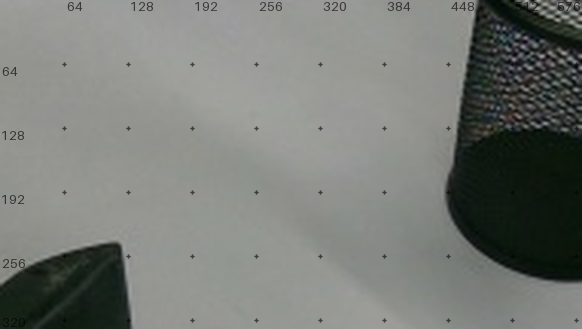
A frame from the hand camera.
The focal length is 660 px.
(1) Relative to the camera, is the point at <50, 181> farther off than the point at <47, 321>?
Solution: Yes.
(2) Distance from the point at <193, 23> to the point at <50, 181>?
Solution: About 13.1 cm.
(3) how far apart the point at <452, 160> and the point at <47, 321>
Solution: Straight line: 23.3 cm.
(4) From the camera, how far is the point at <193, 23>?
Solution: It's 37.6 cm away.
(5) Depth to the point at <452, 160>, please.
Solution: Its depth is about 28.0 cm.
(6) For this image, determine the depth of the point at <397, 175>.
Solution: Around 27.5 cm.
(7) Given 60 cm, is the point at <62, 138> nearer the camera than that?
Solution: Yes.
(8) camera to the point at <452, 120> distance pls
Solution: Its depth is about 30.1 cm.
